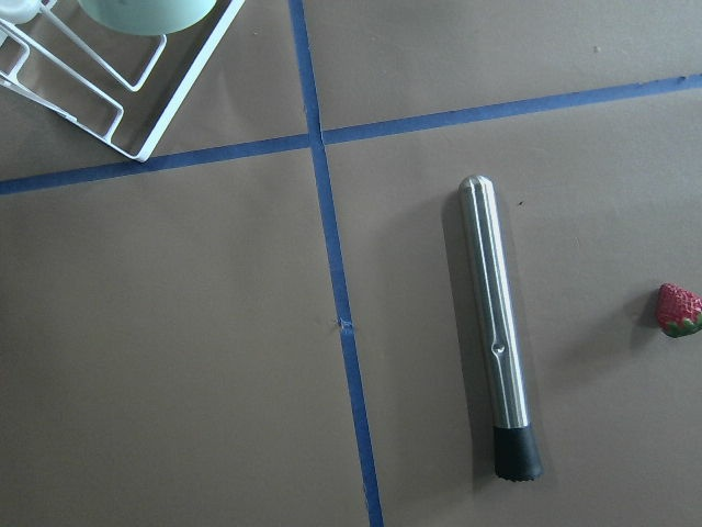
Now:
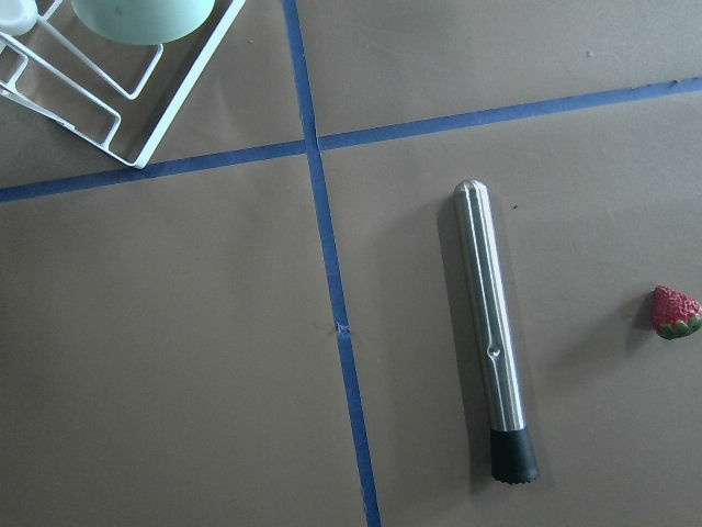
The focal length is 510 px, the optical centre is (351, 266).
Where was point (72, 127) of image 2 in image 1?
[74, 119]
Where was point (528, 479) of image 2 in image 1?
[531, 476]
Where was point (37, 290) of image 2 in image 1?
[38, 283]
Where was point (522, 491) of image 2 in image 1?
[525, 488]
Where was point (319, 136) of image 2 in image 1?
[323, 130]
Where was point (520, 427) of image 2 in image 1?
[524, 425]
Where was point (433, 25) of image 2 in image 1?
[440, 19]
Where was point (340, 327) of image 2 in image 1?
[343, 323]
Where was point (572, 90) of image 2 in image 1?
[579, 85]
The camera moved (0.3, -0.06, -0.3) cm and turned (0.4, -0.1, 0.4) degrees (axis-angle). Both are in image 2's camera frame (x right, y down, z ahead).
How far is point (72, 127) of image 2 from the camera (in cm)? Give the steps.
Match in image 1: (74, 119)
Lens distortion: small
With the camera's turn undone = (74, 119) rotated by (-0.4, 0.1, -0.4) degrees = (75, 125)
Disparity in x = 75 - 72 = 3 px, too small to triangulate
Depth by eye ~ 35.4 cm
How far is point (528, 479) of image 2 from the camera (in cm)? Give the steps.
Match in image 1: (531, 476)
Lens distortion: small
With the camera's turn undone = (531, 476) rotated by (-0.4, 0.1, -0.4) degrees = (534, 479)
Disparity in x = 534 - 528 = 6 px, too small to triangulate
Depth by eye ~ 34.3 cm
